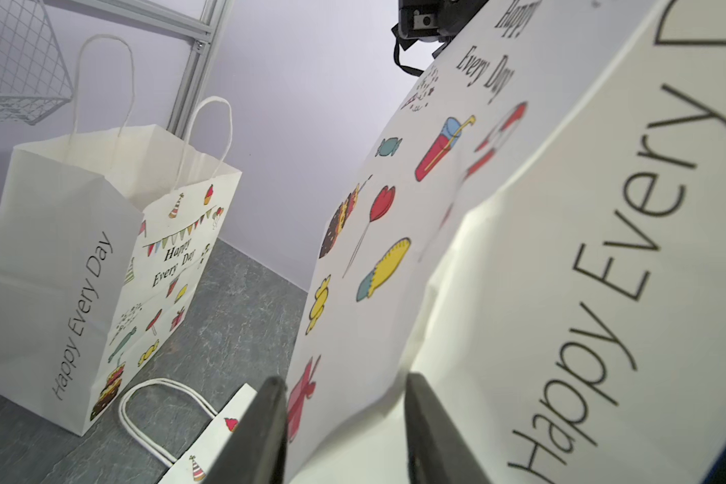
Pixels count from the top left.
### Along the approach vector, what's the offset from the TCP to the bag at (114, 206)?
22.1 cm.

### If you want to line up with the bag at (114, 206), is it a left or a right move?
Left.

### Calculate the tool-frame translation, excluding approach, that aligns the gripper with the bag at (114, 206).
Left by 20.9 cm, down by 6.3 cm.

